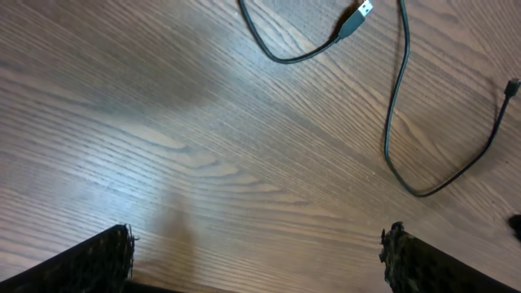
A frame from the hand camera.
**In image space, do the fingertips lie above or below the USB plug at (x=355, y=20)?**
below

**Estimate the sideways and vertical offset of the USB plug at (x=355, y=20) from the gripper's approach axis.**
9.6 cm to the right, then 7.0 cm up

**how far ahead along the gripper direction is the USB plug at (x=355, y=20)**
22.6 cm

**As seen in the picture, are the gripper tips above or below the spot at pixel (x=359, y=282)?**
above

